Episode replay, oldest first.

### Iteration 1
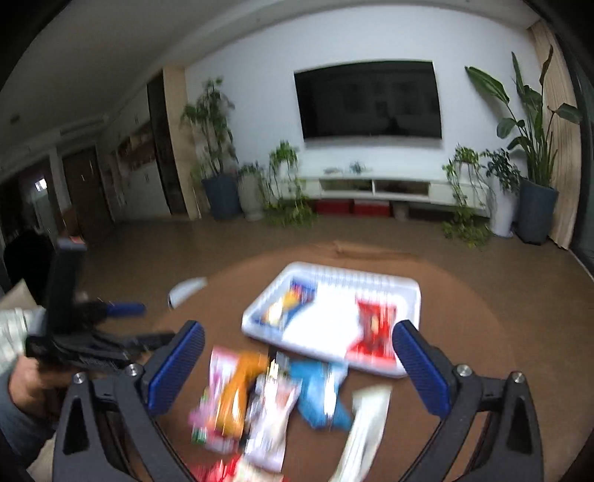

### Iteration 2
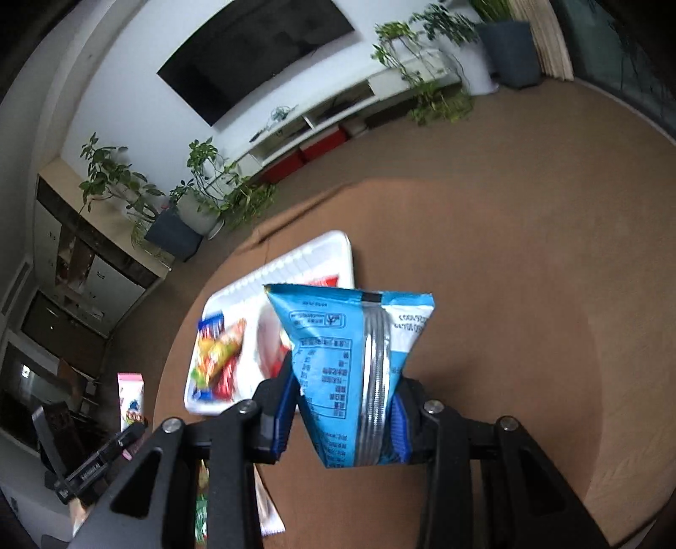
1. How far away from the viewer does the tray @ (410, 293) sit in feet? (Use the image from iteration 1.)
The camera is 1.3 feet from the tray @ (410, 293).
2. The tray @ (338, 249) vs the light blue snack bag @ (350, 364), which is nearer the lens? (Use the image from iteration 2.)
I'd say the light blue snack bag.

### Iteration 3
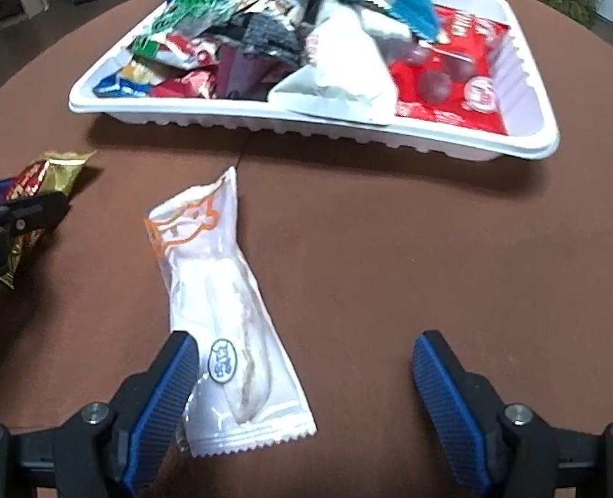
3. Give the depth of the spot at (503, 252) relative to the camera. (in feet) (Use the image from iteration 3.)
About 0.5 feet.
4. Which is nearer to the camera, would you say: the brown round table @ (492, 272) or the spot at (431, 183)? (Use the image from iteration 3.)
The brown round table @ (492, 272).
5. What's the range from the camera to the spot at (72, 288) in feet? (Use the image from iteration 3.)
0.5 feet or so.
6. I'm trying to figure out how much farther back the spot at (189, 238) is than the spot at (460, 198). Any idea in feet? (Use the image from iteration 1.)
Around 2.5 feet deeper.
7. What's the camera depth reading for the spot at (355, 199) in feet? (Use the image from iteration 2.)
Maybe 1.3 feet.
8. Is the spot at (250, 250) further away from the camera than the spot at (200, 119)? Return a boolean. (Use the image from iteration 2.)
False
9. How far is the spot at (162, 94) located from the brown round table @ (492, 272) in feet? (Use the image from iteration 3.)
About 0.6 feet apart.
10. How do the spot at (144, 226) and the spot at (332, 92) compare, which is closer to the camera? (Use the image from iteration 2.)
Should be the spot at (332, 92).
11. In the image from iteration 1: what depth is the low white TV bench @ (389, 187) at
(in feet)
Close to 6.4 feet.
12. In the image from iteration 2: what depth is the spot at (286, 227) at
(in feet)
1.5 feet, roughly.
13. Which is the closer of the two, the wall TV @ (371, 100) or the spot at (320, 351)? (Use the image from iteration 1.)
The spot at (320, 351), I think.
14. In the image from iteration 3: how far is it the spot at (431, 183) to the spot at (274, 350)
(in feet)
~0.3 feet
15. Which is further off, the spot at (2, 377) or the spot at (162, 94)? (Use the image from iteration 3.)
The spot at (162, 94), I'd say.
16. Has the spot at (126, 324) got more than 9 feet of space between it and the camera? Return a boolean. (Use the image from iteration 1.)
False
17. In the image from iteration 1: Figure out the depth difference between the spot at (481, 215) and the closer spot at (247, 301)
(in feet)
I'd say 3.6 feet.
